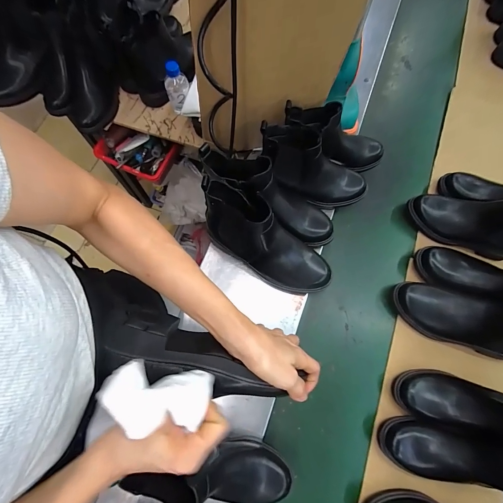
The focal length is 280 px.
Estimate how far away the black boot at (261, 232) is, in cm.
51.5
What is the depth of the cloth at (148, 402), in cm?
25.0
